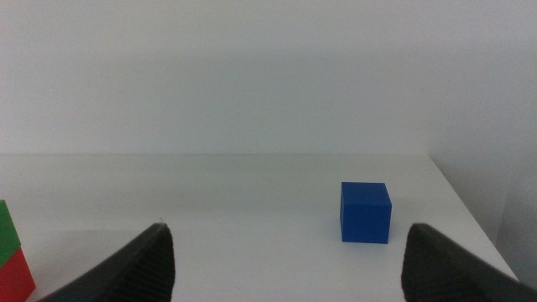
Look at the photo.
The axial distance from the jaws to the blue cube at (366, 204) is 26.6 centimeters.
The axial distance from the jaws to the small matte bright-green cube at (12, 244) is 19.0 centimeters.
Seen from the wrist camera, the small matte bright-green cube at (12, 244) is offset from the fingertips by 23.7 centimeters left.
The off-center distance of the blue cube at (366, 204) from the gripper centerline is 9.9 centimeters right.
